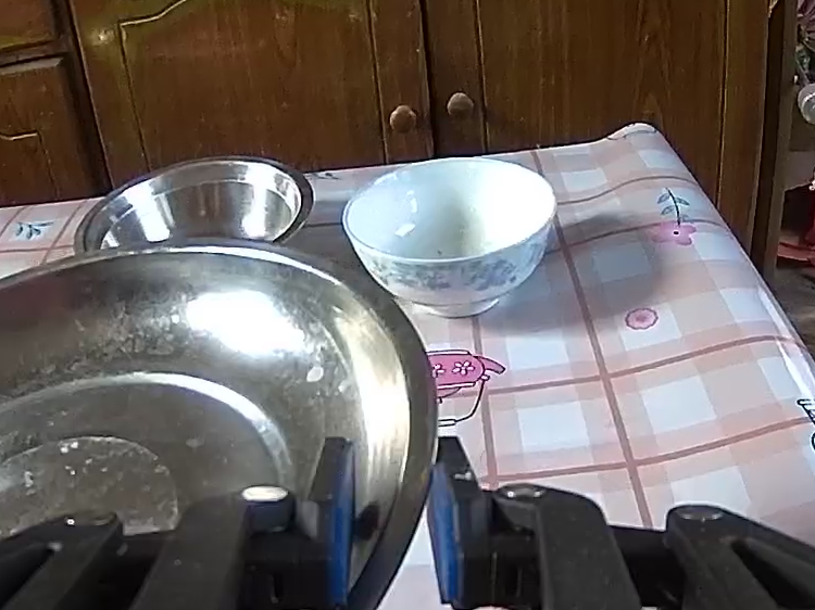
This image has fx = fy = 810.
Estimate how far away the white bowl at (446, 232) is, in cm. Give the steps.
Real span ≈ 12.2 cm
Opposite edges: (348, 237), (547, 237)
Span in pixels = 547 - 348 = 199 px
Distance = focal length · real span / span in pixels = 810 · 12.2 / 199 = 49.7 cm
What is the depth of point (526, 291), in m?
0.516
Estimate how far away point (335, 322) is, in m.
0.190
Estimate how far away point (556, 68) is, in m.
0.818
